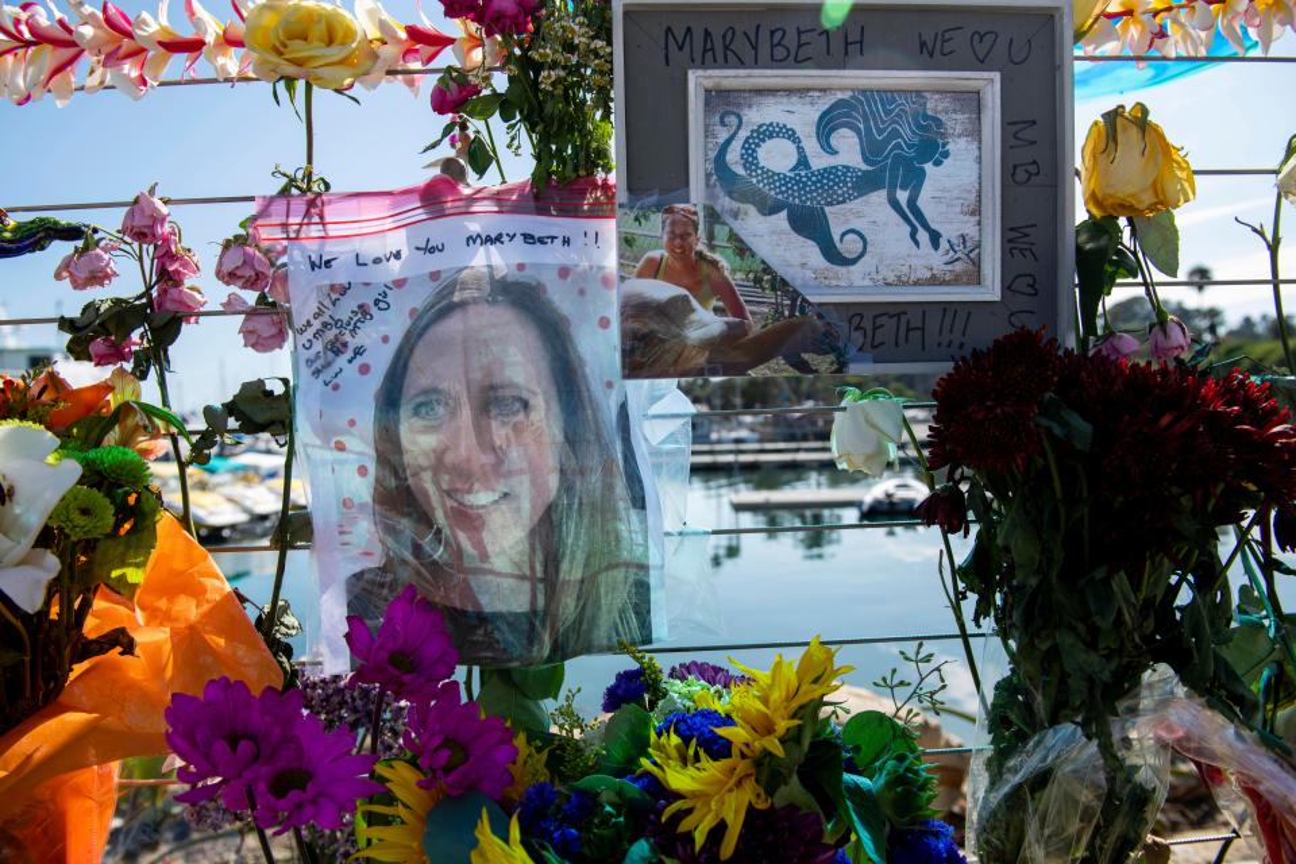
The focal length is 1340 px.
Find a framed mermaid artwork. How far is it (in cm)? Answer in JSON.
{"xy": [856, 178], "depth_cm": 81.8}
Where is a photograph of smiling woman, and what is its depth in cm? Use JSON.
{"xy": [504, 481], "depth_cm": 81.9}
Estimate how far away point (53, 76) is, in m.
0.875
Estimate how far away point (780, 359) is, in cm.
81.5
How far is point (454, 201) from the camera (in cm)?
81.7
